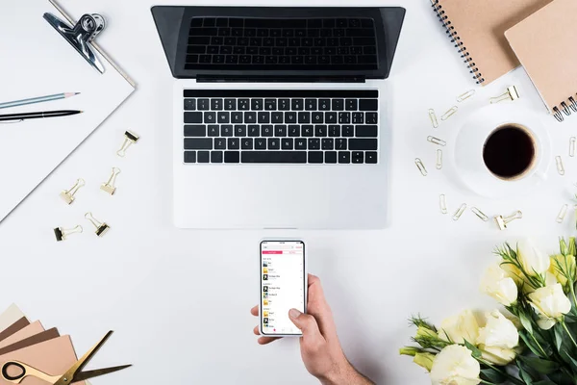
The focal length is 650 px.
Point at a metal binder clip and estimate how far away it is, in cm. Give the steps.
Location: (81, 36)
Endpoints: (46, 12), (104, 68)
Span in the image = sqrt((104 - 46)^2 + (68 - 12)^2) = 81 px
Physical span ≈ 11.2 cm
Distance = focal length * physical span / span in the image = 650 * 11.2 / 81 = 89.9 cm
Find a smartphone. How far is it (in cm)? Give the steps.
Location: (282, 286)
Endpoints: (278, 336), (285, 241)
Span in the image = sqrt((285 - 278)^2 + (336 - 241)^2) = 95 px
Physical span ≈ 13.4 cm
Distance = focal length * physical span / span in the image = 650 * 13.4 / 95 = 91.7 cm
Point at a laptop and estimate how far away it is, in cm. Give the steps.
Location: (281, 115)
Endpoints: (165, 6), (383, 227)
Span in the image = sqrt((383 - 165)^2 + (227 - 6)^2) = 310 px
Physical span ≈ 43.4 cm
Distance = focal length * physical span / span in the image = 650 * 43.4 / 310 = 91.0 cm
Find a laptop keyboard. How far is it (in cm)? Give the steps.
Location: (281, 126)
Endpoints: (185, 126), (377, 128)
Span in the image = sqrt((377 - 185)^2 + (128 - 126)^2) = 192 px
Physical span ≈ 26.9 cm
Distance = focal length * physical span / span in the image = 650 * 26.9 / 192 = 91.1 cm
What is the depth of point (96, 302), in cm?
94.9
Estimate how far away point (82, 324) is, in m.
0.950
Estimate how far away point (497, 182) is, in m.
0.873
